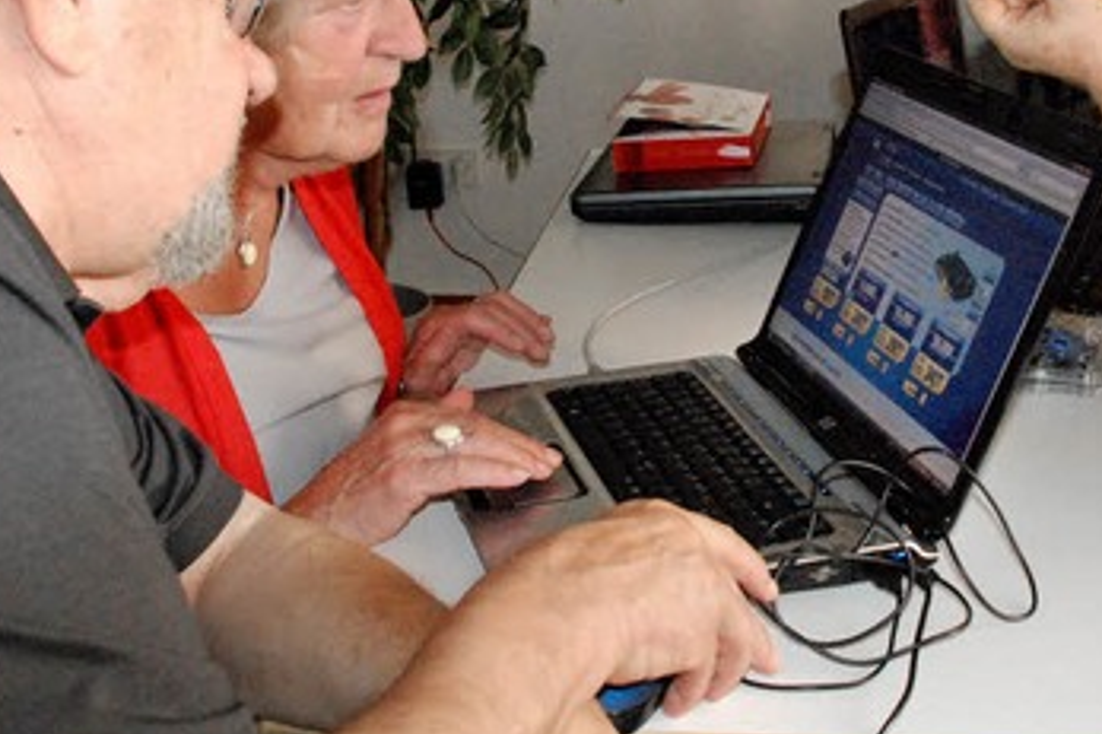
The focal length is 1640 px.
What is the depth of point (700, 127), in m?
2.205
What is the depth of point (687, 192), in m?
2.078
